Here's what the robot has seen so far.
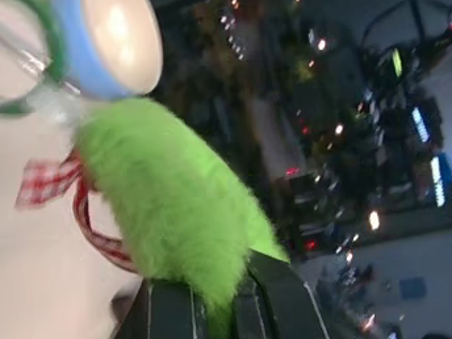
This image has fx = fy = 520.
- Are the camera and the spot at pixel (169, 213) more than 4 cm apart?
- yes
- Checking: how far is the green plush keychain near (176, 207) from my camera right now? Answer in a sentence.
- The distance from the camera to the green plush keychain near (176, 207) is 8.3 cm.
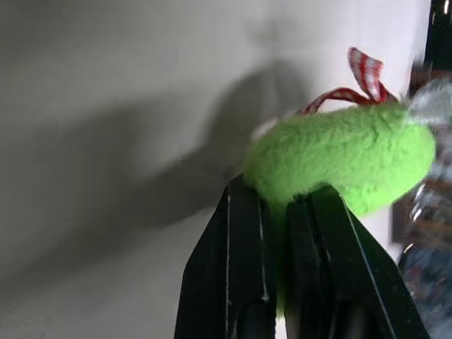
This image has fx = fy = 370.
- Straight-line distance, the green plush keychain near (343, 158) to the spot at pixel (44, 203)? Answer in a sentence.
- Measured in 3D, the distance from the green plush keychain near (343, 158) to the spot at pixel (44, 203) is 6.0 cm.
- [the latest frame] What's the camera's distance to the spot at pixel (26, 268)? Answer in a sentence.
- Seen from the camera, the spot at pixel (26, 268) lies at a depth of 6.7 cm.
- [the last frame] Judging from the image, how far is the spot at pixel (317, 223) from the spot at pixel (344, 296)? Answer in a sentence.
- The actual distance between the spot at pixel (317, 223) and the spot at pixel (344, 296) is close to 1.4 cm.
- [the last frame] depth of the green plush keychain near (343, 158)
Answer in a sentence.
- Along the camera's viewing axis, the green plush keychain near (343, 158) is 8.0 cm out.
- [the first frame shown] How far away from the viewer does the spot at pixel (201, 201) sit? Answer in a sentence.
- The range from the camera to the spot at pixel (201, 201) is 8.5 cm.
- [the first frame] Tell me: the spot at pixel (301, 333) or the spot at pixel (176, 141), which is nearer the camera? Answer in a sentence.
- Comparing the spot at pixel (301, 333) with the spot at pixel (176, 141), the nearer to the camera is the spot at pixel (301, 333).
